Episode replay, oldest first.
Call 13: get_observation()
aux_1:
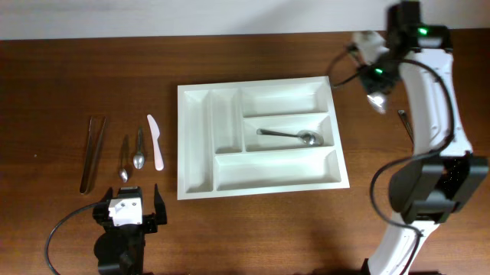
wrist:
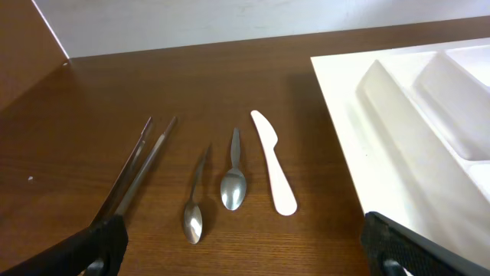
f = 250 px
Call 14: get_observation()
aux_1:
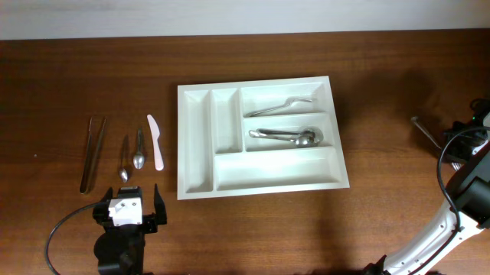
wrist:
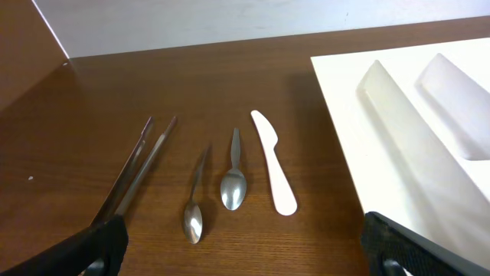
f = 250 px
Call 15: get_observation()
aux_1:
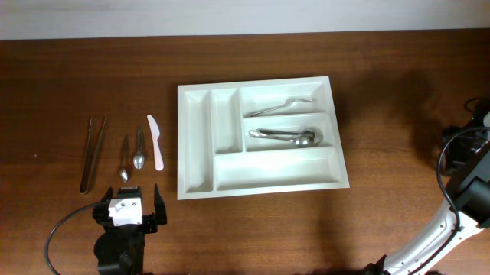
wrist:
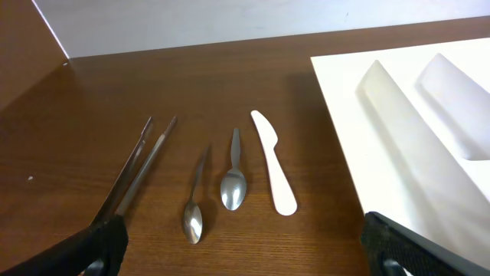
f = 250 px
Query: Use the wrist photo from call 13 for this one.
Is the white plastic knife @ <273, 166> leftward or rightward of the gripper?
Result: right
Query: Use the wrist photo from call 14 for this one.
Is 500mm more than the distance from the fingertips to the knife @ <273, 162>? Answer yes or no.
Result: yes
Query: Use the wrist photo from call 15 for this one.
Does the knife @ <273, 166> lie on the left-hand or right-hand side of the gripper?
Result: right
